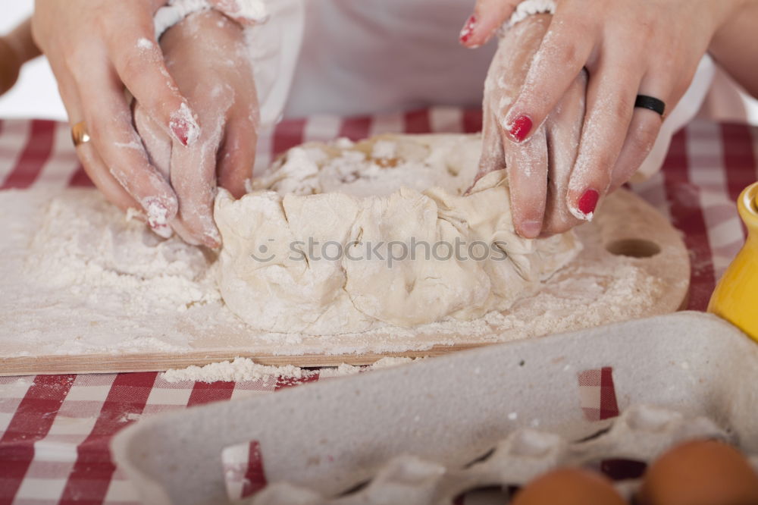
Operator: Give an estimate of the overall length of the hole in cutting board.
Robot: 1.4 inches, roughly.
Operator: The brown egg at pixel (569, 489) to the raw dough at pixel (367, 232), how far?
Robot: 8.3 inches or so.
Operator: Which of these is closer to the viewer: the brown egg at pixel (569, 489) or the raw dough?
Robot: Looks like the brown egg.
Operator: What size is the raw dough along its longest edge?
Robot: My estimate is 7.6 inches.
